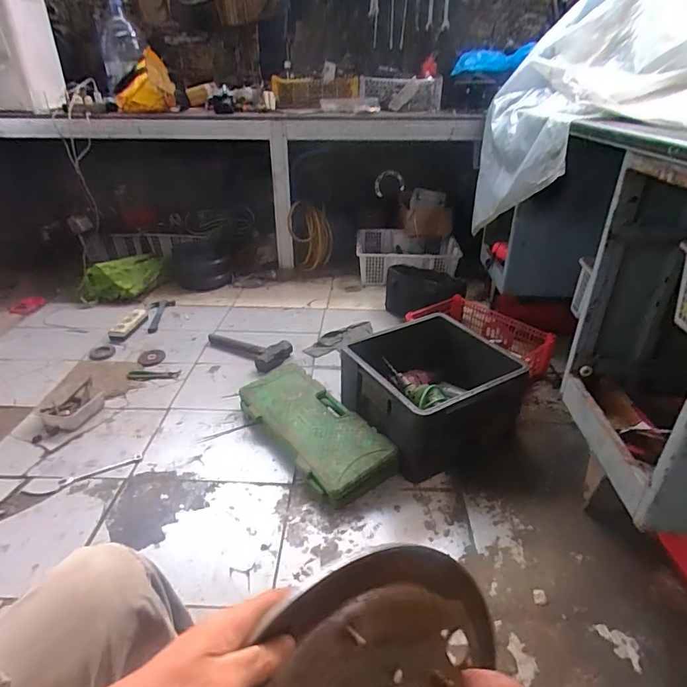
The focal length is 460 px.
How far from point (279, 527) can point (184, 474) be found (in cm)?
29.5

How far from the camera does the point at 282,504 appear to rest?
3.444 ft

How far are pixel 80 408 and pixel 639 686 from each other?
4.571 ft

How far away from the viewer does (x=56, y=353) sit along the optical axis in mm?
1608

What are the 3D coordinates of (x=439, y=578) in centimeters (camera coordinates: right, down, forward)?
(8.2, 20.2, 39.2)

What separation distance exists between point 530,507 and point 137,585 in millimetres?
906

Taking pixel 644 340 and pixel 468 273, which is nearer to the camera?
pixel 644 340

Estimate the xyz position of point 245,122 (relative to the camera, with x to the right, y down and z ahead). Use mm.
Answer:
(-379, -854, 1761)

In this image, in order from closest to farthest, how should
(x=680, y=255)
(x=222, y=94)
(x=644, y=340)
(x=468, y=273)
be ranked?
(x=680, y=255) → (x=644, y=340) → (x=222, y=94) → (x=468, y=273)

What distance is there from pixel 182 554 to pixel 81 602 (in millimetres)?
665

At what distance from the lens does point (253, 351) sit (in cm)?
159.1

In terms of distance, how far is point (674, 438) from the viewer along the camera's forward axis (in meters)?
0.681

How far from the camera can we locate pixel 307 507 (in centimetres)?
103.4

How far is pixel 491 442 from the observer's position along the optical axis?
113.5 centimetres

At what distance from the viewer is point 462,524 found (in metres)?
1.012

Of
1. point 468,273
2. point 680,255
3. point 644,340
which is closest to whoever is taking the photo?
point 680,255

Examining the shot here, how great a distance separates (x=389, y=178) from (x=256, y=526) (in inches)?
87.16

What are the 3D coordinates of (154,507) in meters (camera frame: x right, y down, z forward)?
(-0.430, 0.372, 1.038)

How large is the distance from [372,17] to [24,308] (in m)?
2.052

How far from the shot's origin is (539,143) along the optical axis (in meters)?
1.196

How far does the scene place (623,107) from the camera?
1065 mm

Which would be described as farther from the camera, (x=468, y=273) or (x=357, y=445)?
(x=468, y=273)

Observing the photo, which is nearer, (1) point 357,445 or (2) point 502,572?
(2) point 502,572
